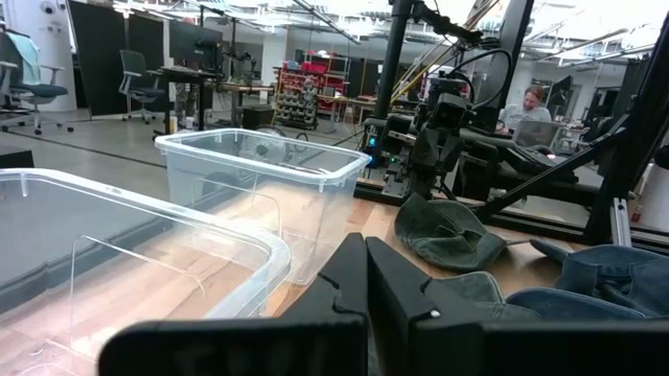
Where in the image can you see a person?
(531, 104)

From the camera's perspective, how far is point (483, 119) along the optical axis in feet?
3.726

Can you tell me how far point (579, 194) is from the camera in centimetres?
70.6

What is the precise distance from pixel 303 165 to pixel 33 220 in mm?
322

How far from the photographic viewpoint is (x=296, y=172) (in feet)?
1.236

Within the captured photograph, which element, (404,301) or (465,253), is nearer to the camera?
(404,301)

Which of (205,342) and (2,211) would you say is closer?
(205,342)

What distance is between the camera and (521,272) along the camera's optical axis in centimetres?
53.7

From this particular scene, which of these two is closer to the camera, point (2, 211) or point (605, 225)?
point (2, 211)

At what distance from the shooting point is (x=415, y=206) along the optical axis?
58.1 cm

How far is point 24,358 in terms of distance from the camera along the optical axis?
0.287m

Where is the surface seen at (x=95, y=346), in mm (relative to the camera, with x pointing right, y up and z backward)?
(-223, -142, -308)

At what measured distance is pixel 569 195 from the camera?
0.713 meters

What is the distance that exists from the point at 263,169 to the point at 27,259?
258 mm

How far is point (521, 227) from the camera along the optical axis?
0.708 meters

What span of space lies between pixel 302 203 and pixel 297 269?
94mm

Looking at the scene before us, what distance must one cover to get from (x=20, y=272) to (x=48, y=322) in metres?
0.064

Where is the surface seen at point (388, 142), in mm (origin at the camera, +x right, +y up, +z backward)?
(91, 88, -611)
